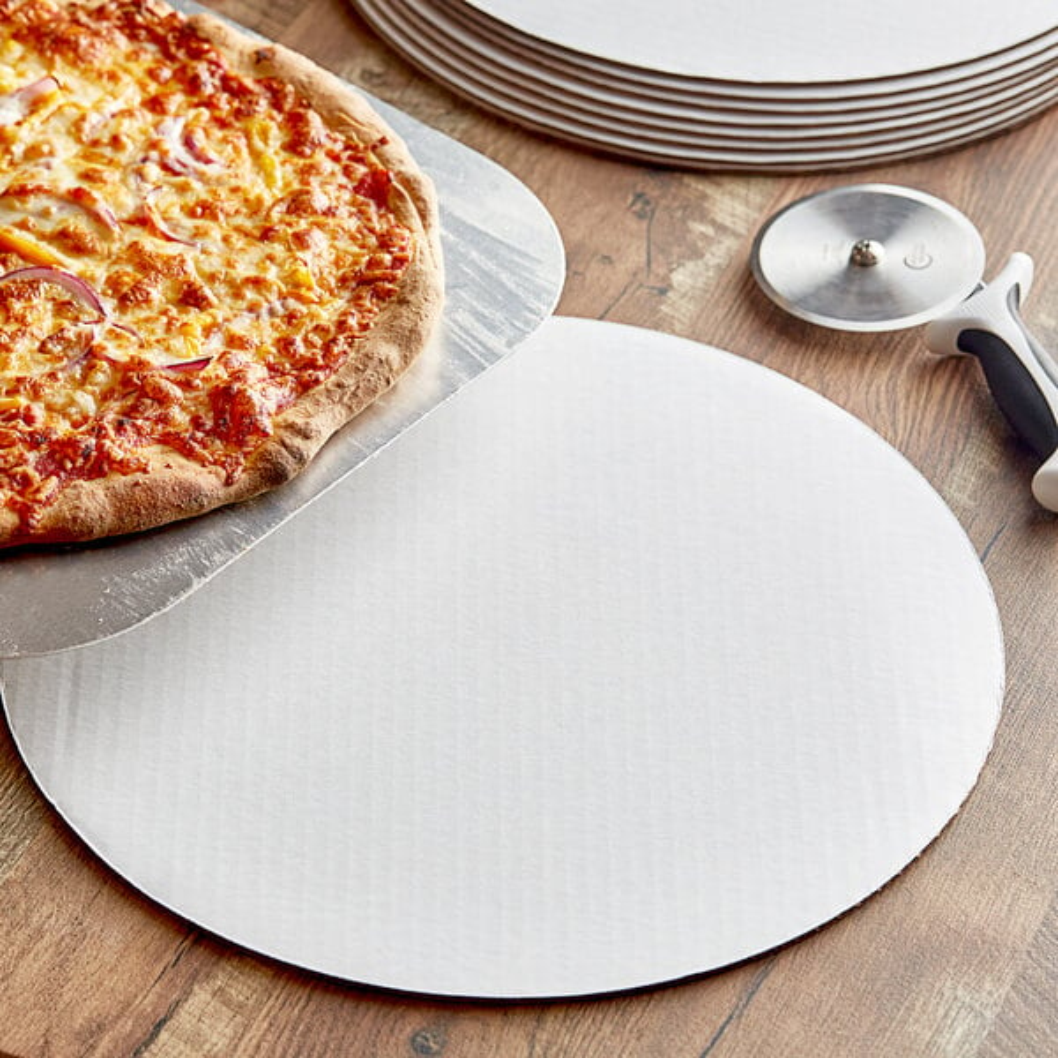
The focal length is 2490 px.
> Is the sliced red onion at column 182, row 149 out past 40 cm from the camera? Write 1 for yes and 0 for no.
1
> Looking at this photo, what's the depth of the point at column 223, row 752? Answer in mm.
869 mm.
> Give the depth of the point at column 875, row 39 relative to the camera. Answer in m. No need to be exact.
1.09 m.
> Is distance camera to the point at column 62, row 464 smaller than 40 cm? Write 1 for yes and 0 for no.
0
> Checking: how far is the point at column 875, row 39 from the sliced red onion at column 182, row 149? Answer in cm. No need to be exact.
31 cm.
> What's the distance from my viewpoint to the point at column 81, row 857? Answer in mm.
854 mm.
